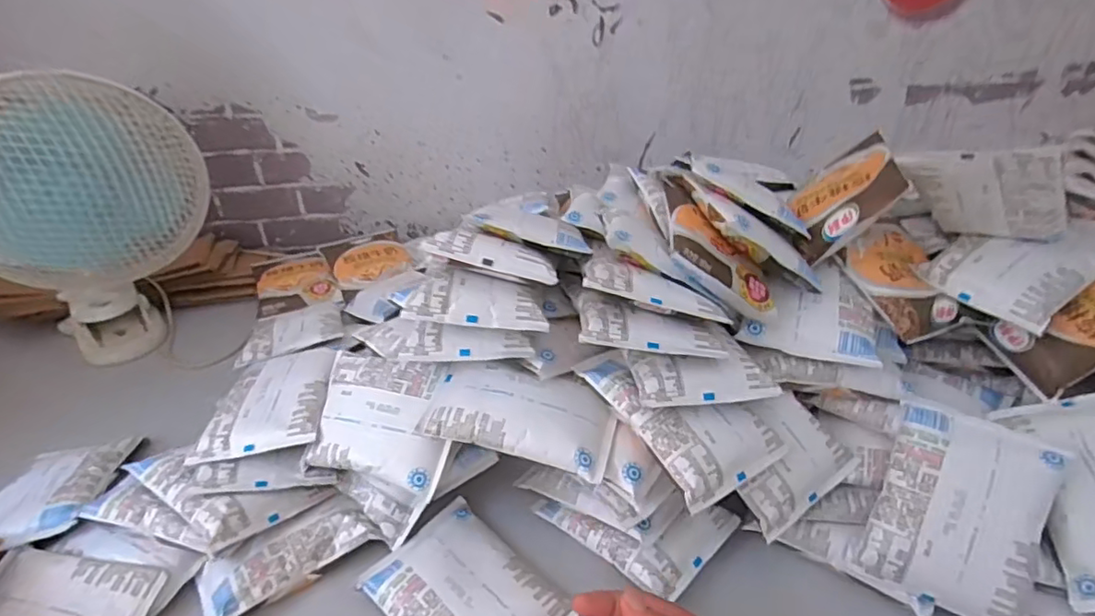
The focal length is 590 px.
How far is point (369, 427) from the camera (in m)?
0.444
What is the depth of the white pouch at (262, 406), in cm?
49.2
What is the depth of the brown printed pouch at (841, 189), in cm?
47.6
